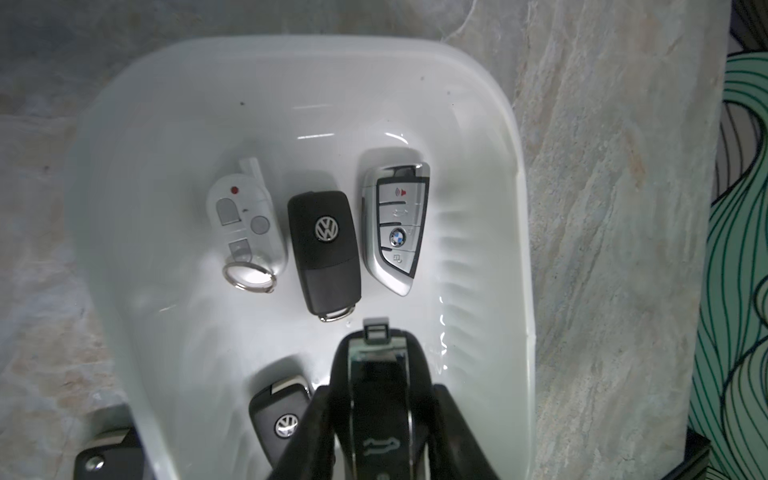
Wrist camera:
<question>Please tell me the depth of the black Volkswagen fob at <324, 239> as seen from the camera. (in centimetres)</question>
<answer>Looking through the camera, the black Volkswagen fob at <324, 239> is about 14.4 cm away.</answer>
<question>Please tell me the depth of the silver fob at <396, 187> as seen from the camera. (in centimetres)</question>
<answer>Looking through the camera, the silver fob at <396, 187> is about 15.7 cm away.</answer>
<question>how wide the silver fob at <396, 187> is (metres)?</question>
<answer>The silver fob at <396, 187> measures 0.036 m across.</answer>
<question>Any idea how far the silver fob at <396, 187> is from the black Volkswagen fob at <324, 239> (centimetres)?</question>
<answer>The black Volkswagen fob at <324, 239> lies at a distance from the silver fob at <396, 187> of about 5.0 cm.</answer>
